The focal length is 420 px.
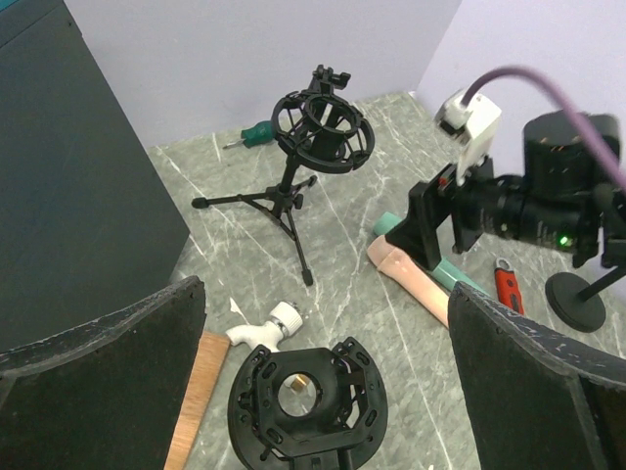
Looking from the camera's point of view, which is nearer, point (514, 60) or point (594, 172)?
point (594, 172)

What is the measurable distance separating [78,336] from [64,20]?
13.20 inches

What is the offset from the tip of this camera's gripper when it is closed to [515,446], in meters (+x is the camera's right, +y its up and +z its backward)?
(0.039, -0.028, 0.061)

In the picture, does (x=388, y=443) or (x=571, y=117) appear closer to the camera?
(x=571, y=117)

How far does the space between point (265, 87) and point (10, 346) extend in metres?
0.521

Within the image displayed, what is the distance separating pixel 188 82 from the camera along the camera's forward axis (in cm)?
60.4

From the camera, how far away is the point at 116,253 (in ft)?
1.332

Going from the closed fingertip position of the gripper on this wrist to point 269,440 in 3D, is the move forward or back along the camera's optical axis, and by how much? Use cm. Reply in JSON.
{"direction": "forward", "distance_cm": 9.6}

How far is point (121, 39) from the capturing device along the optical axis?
19.92 inches

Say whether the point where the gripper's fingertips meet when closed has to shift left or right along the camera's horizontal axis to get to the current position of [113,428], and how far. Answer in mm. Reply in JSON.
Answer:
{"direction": "left", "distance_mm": 47}

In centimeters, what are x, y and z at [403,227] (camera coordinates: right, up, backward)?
(9.8, 0.8, -45.0)

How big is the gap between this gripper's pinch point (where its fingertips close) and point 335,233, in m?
0.490

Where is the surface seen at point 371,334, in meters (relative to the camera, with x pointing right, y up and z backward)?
(0.078, -0.131, -0.552)

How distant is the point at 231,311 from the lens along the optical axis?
52.1cm

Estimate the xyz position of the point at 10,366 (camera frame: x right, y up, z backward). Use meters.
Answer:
(-0.052, -0.023, -0.076)

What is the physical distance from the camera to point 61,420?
7.5 cm

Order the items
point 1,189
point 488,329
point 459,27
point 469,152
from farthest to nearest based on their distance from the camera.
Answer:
point 459,27 > point 469,152 > point 1,189 > point 488,329

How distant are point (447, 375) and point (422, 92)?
2.185 feet

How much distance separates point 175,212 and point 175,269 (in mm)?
77

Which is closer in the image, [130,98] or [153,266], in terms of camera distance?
[153,266]

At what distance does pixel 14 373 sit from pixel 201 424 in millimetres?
412

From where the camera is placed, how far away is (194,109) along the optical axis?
0.646 m

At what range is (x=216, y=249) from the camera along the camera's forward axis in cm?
56.8

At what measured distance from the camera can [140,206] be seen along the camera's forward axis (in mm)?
438

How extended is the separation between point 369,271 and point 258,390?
14.93 inches

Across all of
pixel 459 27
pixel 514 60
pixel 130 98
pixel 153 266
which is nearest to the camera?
pixel 153 266

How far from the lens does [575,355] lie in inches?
3.11
